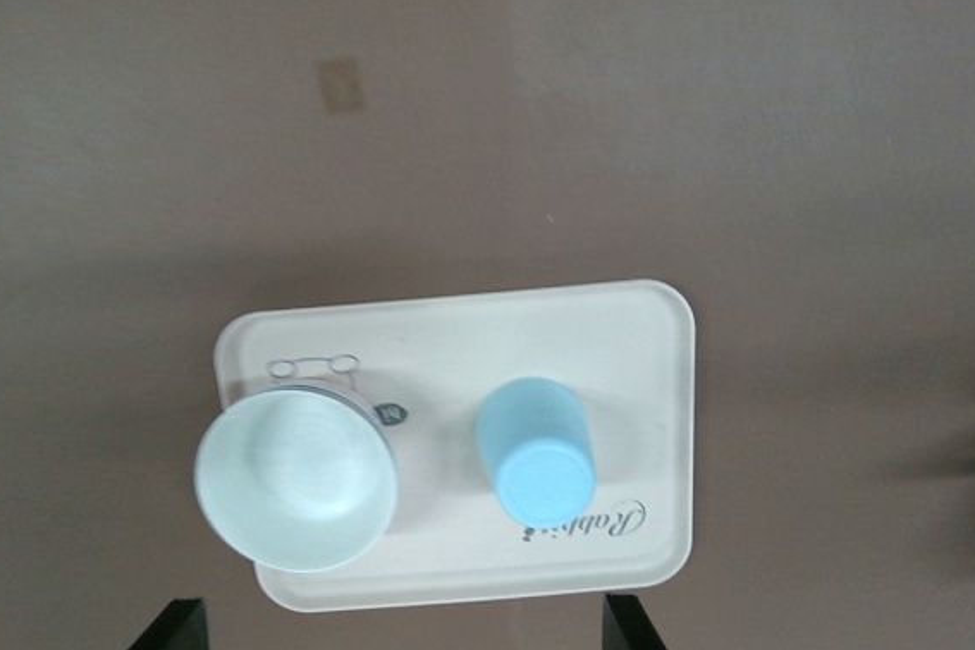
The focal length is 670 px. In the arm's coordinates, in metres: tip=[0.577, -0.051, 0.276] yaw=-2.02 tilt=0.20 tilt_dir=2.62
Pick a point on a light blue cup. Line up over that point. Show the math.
Light blue cup: pixel (532, 422)
Spot straight below the gripper: (439, 332)
Offset right in the picture ≈ 0.053 m
Offset up in the picture ≈ -0.038 m
Picture right, in the arm's axes = (cos(yaw), sin(yaw)) = (cos(-2.02), sin(-2.02)) = (-0.434, -0.901)
Picture up, in the arm's axes = (-sin(yaw), cos(yaw)) = (0.901, -0.434)
Move = offset right × picture right + offset up × picture up = 0.053 × (-0.434, -0.901) + (-0.038) × (0.901, -0.434) = (-0.057, -0.031) m
Goal = tip + move = (0.577, -0.051) + (-0.057, -0.031) = (0.520, -0.082) m
Distance to move = √((-0.057)² + (-0.031)²) = 0.065 m
Lined up already (within 0.02 m)? 0.065 ≥ 0.02, so no
